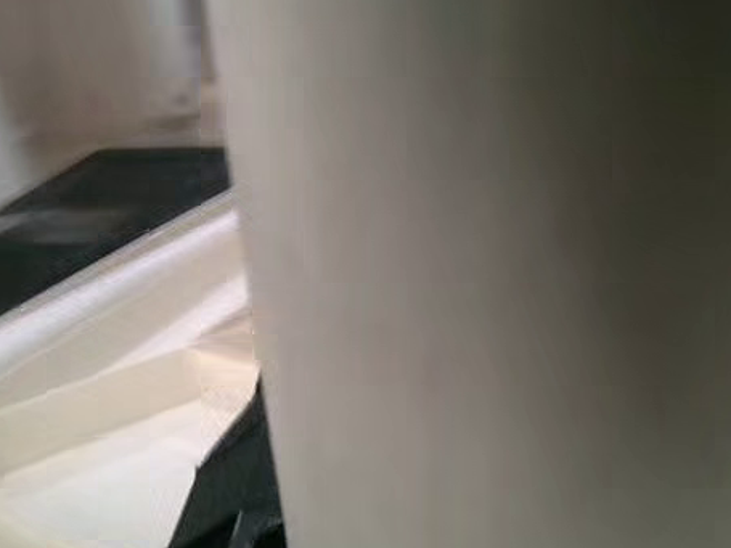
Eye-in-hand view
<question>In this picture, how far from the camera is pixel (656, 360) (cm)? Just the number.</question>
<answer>4.9</answer>
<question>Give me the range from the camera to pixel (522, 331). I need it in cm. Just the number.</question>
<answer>5.0</answer>
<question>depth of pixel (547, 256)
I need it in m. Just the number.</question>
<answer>0.047</answer>
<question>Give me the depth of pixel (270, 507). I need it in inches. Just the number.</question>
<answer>2.7</answer>
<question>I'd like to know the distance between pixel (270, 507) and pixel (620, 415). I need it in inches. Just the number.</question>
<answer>1.4</answer>
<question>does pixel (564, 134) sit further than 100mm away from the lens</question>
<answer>no</answer>
